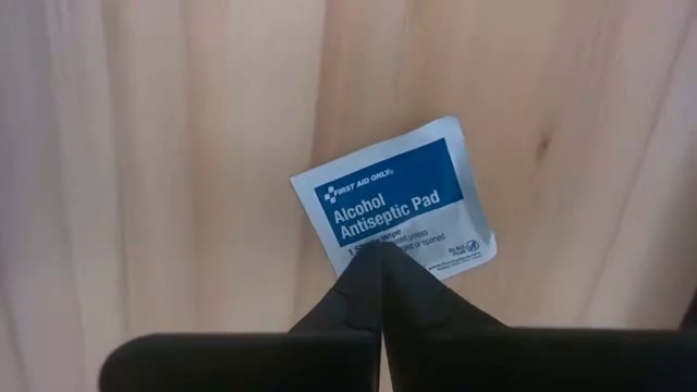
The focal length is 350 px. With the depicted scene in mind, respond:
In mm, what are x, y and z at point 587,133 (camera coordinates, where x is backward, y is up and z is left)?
(-101, 19, -69)

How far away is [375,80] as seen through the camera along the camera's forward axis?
0.092 meters

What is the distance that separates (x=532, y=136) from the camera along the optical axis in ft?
0.332

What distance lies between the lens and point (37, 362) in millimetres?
121

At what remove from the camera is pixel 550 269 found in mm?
115

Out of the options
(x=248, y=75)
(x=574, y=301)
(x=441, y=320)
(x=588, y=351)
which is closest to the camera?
(x=588, y=351)

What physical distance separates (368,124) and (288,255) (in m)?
0.048

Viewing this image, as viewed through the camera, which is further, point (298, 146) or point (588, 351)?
point (298, 146)

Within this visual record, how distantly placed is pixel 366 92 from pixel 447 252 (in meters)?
0.052

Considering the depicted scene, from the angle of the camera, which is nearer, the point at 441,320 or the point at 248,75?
the point at 441,320

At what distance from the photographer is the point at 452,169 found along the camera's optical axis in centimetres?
9.9

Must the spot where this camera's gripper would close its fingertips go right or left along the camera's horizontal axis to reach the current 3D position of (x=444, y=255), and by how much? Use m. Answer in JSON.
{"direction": "right", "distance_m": 0.019}

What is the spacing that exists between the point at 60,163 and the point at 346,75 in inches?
3.32

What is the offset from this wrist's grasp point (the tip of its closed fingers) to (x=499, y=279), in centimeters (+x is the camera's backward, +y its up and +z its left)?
(-0.6, -0.8, -3.9)

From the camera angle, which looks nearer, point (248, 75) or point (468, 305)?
point (468, 305)

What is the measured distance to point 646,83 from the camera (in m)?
0.097

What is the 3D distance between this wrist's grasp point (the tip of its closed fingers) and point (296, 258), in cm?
2.7

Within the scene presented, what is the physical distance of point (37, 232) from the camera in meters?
0.106

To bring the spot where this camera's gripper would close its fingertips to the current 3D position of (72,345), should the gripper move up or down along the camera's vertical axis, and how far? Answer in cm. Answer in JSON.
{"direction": "down", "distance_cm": 3.2}

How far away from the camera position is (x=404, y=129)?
97 millimetres

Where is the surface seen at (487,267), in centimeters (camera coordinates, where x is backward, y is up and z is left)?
(-11.4, -2.3, -4.5)

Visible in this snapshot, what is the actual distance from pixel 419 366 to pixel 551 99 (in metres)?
0.080

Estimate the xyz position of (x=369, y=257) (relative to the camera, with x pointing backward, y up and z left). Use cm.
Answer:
(-9.3, -1.6, -0.6)

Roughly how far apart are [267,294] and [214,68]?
7.1 cm

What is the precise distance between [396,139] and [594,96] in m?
0.057

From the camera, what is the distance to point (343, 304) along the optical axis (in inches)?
2.62

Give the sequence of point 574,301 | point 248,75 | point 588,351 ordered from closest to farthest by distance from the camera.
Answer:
point 588,351 → point 248,75 → point 574,301
